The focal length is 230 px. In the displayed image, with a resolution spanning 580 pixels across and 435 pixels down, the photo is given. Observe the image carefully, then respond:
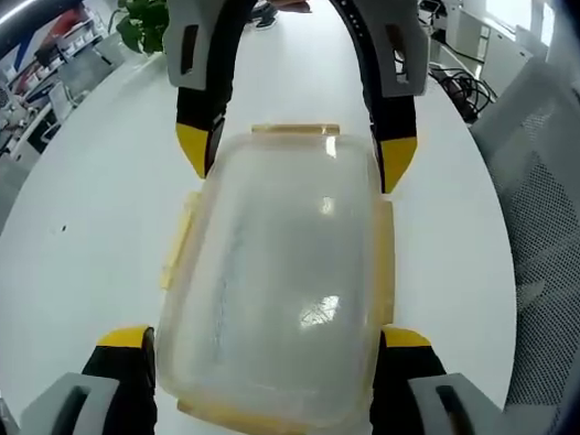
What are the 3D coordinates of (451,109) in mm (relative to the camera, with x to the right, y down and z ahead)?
(244, -161, 260)

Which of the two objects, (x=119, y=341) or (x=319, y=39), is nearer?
(x=119, y=341)

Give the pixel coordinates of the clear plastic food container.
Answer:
[279,273]

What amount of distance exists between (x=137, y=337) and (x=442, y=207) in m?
0.249

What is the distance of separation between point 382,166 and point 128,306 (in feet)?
0.801

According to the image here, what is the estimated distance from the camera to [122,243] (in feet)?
0.700

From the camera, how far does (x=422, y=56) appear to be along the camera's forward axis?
6.9 centimetres

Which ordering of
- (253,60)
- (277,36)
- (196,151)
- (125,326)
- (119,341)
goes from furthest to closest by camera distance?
(277,36) → (253,60) → (125,326) → (196,151) → (119,341)

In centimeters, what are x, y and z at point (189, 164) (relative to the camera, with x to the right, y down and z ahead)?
(-12.0, -6.4, 25.6)

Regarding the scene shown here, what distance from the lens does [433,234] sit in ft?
0.585

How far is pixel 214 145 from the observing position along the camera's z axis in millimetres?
128

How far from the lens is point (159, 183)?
0.818 ft

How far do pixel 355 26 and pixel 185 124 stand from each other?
100 millimetres

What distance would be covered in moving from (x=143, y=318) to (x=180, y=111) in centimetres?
18.1

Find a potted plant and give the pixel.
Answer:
(143,17)

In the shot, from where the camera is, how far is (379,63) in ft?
0.254

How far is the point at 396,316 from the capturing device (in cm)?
15.2

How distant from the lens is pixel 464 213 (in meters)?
0.183

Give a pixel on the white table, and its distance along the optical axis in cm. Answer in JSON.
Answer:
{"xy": [94, 252], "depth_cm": 21.3}

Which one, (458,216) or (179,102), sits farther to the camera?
(458,216)
